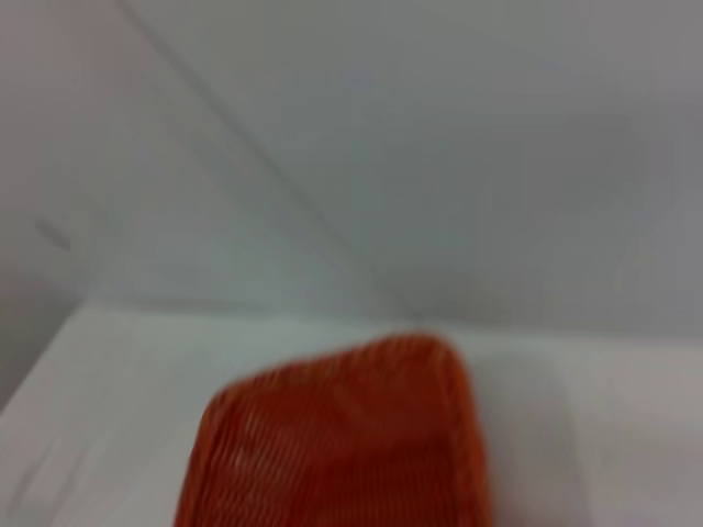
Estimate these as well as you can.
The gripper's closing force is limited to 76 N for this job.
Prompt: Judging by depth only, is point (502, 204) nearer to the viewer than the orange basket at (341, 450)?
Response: Yes.

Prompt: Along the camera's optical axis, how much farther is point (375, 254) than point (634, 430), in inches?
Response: 2.7

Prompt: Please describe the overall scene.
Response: A reddish-orange basket rests on a white surface and is only partly in view. Behind it is a plain, pale grey backdrop, and the whole image is blurred.

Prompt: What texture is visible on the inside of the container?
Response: The inside of the container shows a ribbed texture of fine, closely spaced lines.

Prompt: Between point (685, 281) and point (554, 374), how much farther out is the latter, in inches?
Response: 2.8

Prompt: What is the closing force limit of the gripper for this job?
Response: 76 N

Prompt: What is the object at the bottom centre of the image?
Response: It appears to be a reddish-orange plastic basket.

